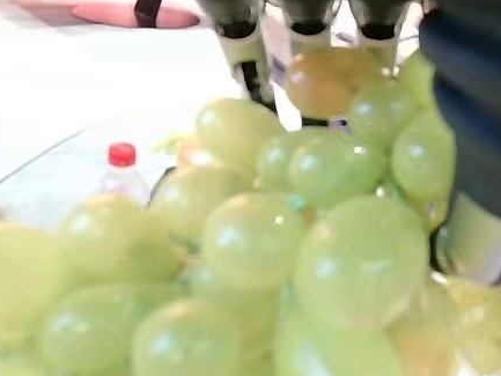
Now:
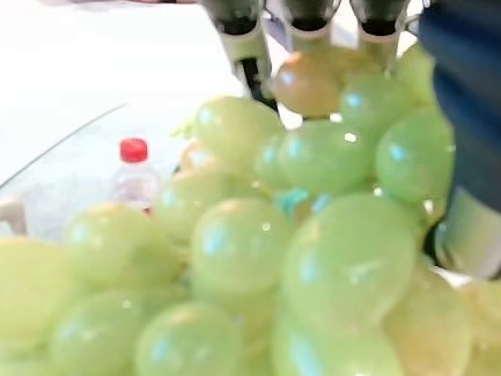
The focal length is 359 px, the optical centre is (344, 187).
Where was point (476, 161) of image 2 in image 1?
on the gripper
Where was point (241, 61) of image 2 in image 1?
on the gripper
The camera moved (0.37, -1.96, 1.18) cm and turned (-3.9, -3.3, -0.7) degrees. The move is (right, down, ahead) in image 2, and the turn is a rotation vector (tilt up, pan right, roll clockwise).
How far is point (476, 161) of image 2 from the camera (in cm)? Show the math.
Match in image 1: it moves with the camera, so can't triangulate
Depth ~ 6.3 cm
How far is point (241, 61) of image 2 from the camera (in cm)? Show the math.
Match in image 1: it moves with the camera, so can't triangulate
Depth ~ 13.2 cm
